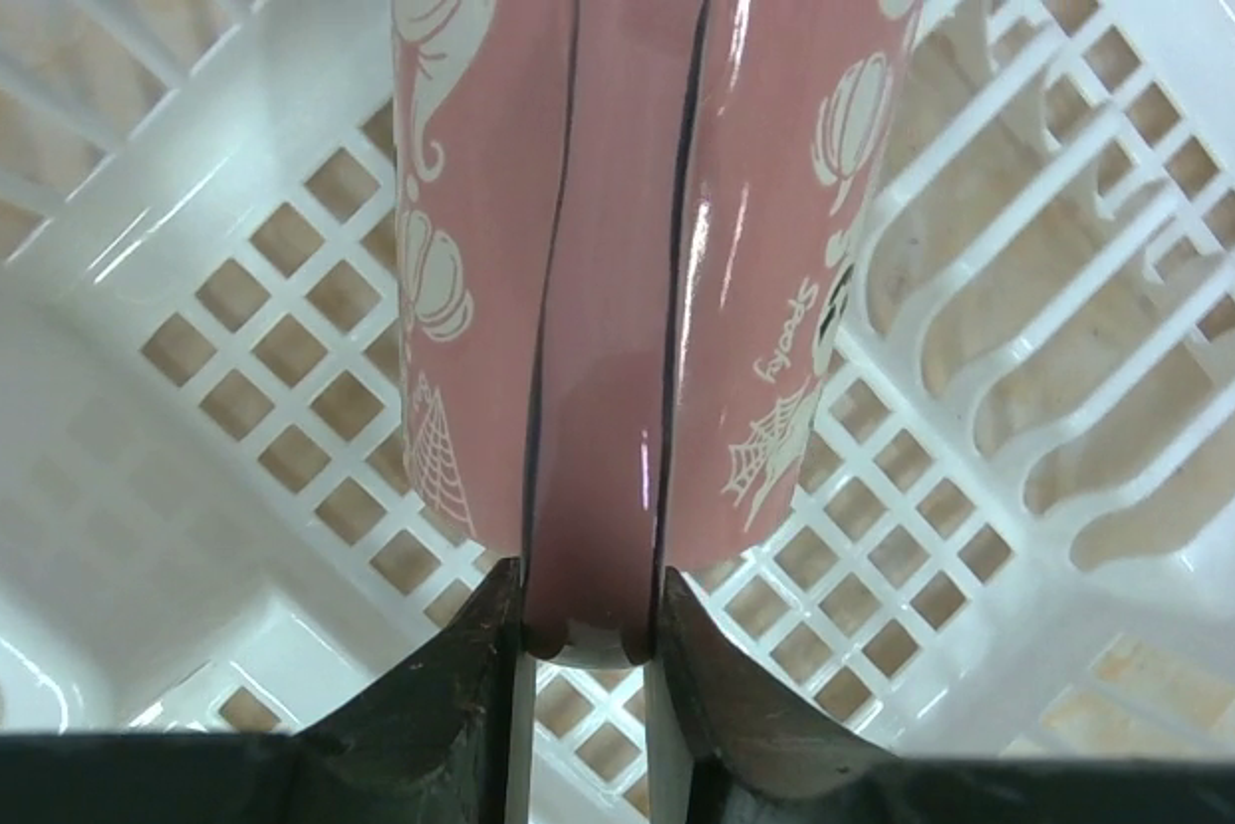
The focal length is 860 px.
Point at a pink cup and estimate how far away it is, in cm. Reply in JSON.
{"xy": [640, 137], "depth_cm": 10.6}
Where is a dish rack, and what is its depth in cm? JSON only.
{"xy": [68, 342], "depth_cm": 20.6}
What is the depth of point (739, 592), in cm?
24.5
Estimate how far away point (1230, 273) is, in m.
0.253
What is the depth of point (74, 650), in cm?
13.7
